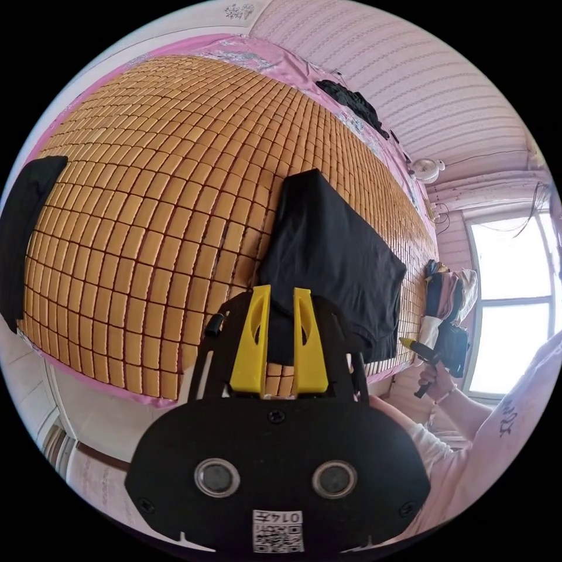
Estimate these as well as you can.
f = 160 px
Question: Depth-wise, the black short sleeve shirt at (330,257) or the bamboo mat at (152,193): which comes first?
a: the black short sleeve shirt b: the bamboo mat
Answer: b: the bamboo mat

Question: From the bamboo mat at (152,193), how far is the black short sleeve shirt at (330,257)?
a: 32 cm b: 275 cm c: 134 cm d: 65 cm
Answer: a: 32 cm

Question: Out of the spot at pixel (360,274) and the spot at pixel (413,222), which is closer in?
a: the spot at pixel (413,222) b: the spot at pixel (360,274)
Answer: b: the spot at pixel (360,274)

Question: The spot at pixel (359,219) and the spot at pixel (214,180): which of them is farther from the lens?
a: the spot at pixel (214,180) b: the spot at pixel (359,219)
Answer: b: the spot at pixel (359,219)

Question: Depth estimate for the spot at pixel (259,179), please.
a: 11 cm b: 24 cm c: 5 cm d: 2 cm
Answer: b: 24 cm

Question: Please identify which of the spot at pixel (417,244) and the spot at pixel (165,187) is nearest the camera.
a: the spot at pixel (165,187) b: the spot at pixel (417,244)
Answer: a: the spot at pixel (165,187)

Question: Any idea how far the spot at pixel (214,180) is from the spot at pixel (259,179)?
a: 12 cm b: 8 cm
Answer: b: 8 cm

